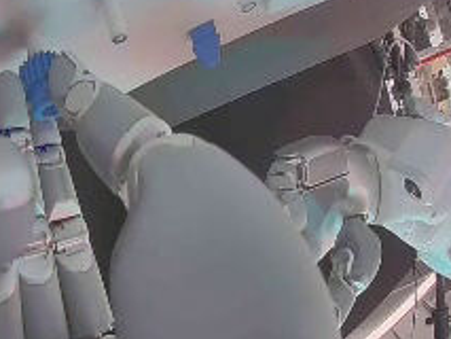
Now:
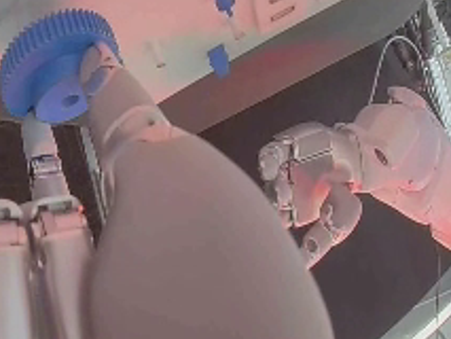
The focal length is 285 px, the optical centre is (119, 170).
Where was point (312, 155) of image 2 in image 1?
[325, 180]
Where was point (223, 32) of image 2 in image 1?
[221, 0]
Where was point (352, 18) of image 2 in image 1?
[361, 13]
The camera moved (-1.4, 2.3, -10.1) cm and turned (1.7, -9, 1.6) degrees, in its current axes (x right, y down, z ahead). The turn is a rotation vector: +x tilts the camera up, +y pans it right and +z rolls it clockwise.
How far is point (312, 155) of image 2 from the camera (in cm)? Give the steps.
Match in image 1: (325, 180)
Lens distortion: too large to triangulate
Depth ~ 25.9 cm
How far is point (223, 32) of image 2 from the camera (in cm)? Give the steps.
Match in image 1: (221, 0)
Lens distortion: too large to triangulate
Depth ~ 25.8 cm
